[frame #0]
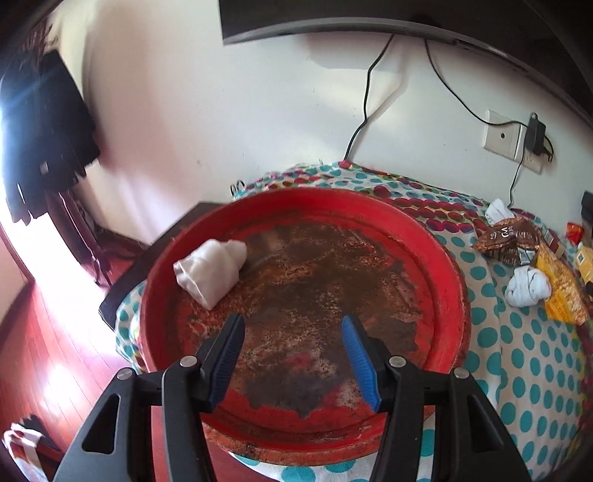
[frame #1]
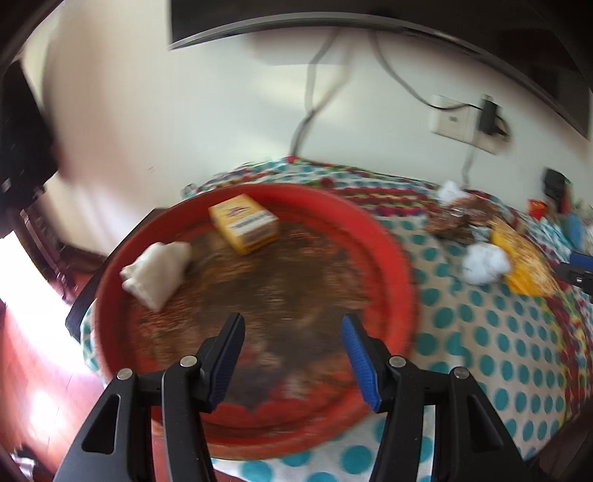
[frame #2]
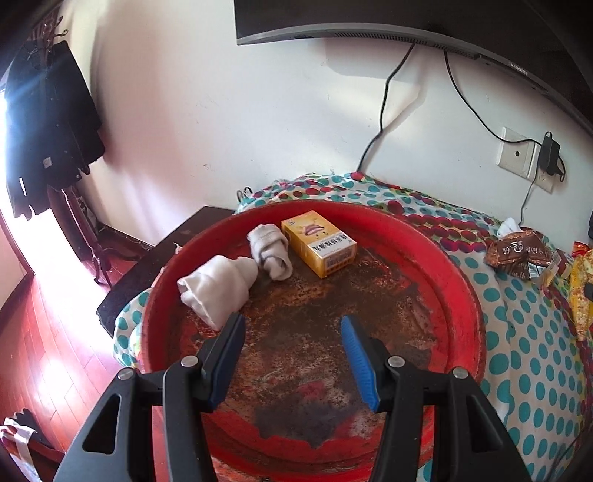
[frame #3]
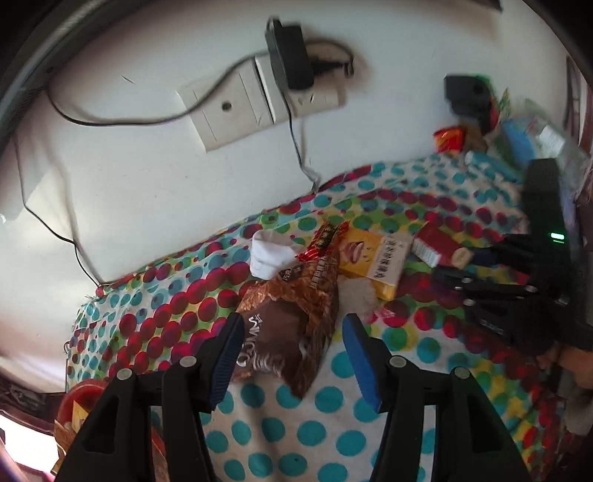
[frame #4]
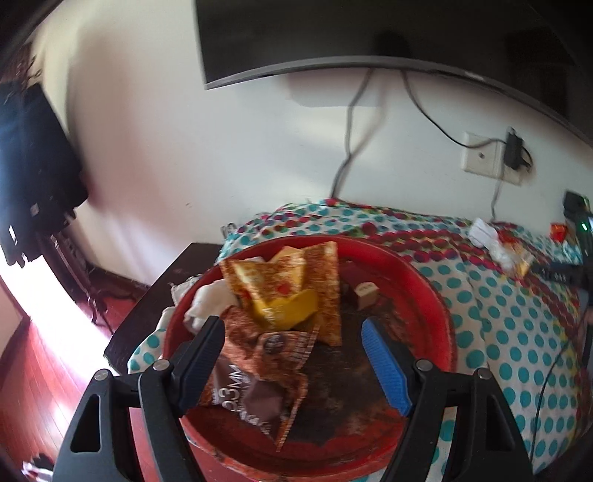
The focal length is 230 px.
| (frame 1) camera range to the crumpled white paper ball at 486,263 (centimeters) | 18.4 |
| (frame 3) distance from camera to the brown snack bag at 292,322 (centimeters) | 14.2 |
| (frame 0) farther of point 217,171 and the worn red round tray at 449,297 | point 217,171 |
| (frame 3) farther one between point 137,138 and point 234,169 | point 234,169 |
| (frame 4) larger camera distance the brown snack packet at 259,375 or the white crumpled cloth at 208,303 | white crumpled cloth |
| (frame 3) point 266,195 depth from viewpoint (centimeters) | 30.0 |
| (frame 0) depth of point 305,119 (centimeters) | 42.8 |
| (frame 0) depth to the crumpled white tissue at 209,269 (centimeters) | 20.4 |
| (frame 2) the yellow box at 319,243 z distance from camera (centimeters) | 24.9 |
